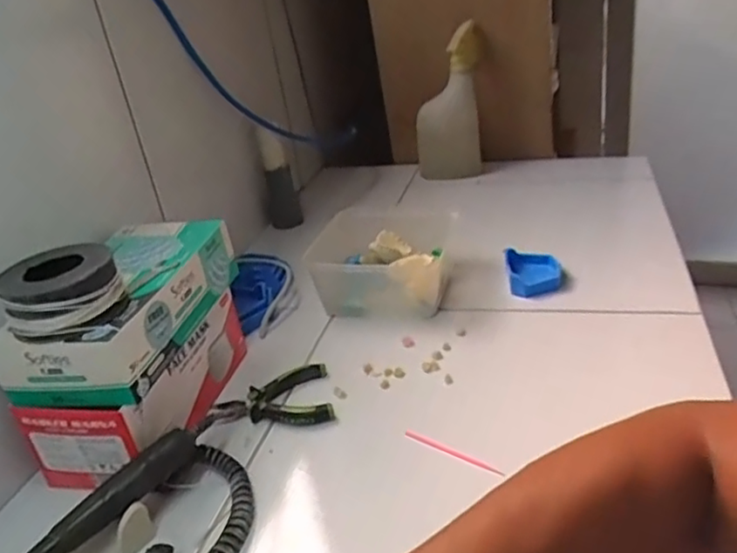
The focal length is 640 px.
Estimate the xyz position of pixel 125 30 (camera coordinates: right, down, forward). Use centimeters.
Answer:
(-25.1, -25.5, 68.2)

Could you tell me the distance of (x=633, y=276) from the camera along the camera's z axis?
1.138 metres

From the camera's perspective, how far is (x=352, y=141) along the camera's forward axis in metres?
1.119

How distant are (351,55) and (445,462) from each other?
716 mm

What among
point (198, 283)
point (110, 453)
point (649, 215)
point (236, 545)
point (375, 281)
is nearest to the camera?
point (236, 545)

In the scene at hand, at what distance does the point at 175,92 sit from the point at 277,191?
221mm

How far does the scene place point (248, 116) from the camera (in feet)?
2.776

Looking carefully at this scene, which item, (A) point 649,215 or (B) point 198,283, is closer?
(B) point 198,283

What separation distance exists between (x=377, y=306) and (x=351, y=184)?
0.389 metres

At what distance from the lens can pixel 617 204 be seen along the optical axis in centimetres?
102.5

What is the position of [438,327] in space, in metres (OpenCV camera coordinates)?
(0.074, 0.054, 0.677)

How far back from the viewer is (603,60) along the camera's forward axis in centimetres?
144.2

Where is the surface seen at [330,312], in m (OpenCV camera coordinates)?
(-0.043, 0.041, 0.725)

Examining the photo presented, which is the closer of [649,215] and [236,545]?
[236,545]

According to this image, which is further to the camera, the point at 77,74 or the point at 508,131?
the point at 508,131

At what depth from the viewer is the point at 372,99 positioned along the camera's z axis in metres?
1.071

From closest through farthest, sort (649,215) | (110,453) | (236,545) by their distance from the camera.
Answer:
1. (236,545)
2. (110,453)
3. (649,215)

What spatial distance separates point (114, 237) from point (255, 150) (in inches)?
12.10

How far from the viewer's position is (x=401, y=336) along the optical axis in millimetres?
672

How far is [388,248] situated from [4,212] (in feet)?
1.282

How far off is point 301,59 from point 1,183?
1.780ft

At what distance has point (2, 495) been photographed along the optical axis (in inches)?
23.91

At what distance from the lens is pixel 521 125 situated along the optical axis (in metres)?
1.041
